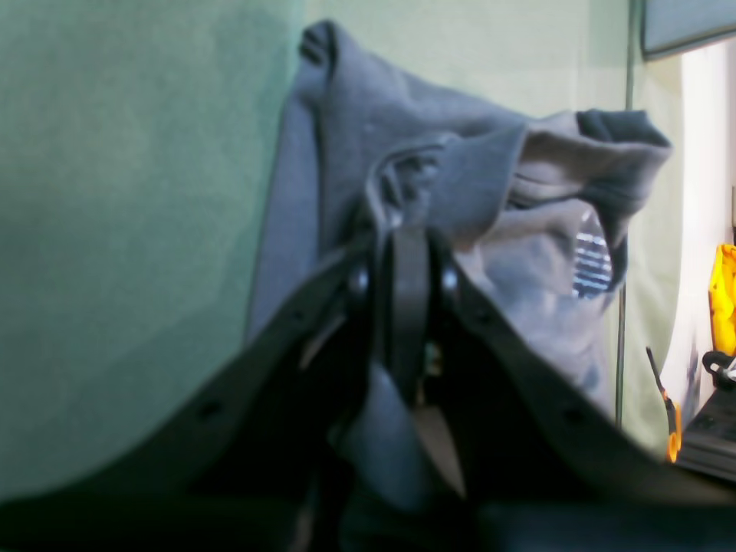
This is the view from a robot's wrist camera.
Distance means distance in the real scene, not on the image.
<question>Distance between point [211, 227] and point [525, 526] please</question>
<answer>105mm</answer>
<question>Which is farther out, point [32, 363] or point [525, 526]?</question>
<answer>point [32, 363]</answer>
<question>What's the distance to point [153, 195] from the camera position?</question>
<answer>109mm</answer>
